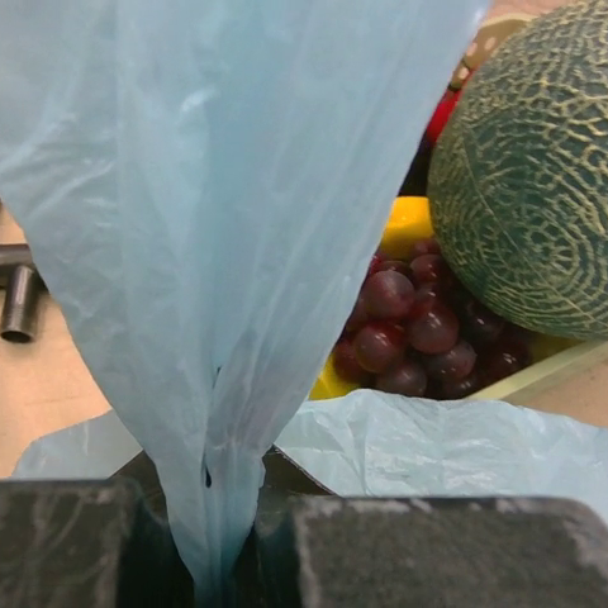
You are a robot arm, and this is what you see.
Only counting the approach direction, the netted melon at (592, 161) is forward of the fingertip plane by 5.1cm.
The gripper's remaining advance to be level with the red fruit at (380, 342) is 5.9cm.
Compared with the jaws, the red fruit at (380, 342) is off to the right.
